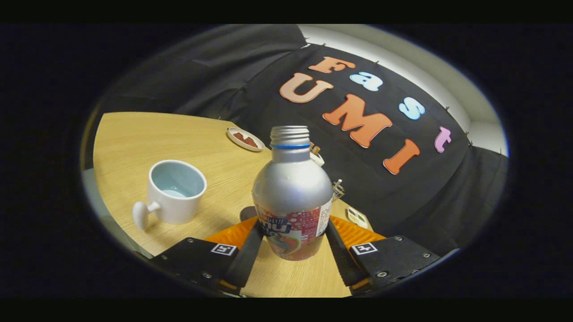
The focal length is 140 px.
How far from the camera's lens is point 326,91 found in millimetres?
875

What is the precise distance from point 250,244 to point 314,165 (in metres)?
0.09

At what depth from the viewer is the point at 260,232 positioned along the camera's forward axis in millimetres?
126

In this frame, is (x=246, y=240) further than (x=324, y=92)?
No

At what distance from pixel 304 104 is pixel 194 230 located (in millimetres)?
1005

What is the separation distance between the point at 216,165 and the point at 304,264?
388 mm

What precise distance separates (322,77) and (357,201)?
3.470ft

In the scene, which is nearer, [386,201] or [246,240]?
[246,240]

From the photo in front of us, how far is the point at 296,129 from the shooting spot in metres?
0.10

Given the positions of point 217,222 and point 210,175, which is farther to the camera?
point 210,175

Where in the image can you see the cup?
[177, 191]

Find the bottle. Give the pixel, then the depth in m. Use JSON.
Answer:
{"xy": [292, 192], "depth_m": 0.096}

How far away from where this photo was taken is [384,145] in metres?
0.79

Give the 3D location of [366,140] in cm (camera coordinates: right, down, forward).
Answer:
(48.5, -16.7, 81.8)

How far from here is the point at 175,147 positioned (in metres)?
0.30

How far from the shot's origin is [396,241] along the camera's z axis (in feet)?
0.21

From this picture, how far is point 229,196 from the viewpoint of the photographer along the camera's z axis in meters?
0.32

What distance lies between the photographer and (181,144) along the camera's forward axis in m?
0.34

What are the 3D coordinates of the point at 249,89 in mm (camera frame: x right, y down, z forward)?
(-348, -716, 1031)
